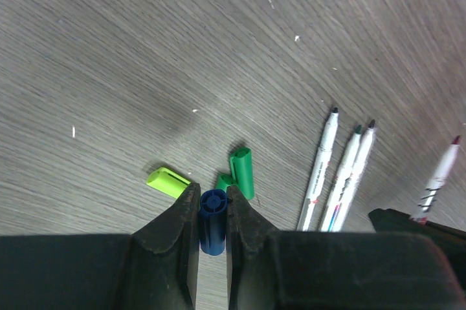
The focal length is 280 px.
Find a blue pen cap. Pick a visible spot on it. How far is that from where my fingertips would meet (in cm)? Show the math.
Where the fingertips would meet: pixel (210, 190), depth ≈ 14.9 cm
Blue pen cap: pixel (212, 213), depth ≈ 11.6 cm
Forward = object depth − fingertip depth = 11.6 − 14.9 = -3.3 cm
Right of the fingertips ≈ 0.1 cm
Down from the fingertips ≈ 0.6 cm
Distance = √(forward² + right² + down²) = √((-3.3)² + 0.1² + 0.6²) = 3.4 cm
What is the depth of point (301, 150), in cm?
20.8
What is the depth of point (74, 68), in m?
0.14
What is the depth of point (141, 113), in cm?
16.0
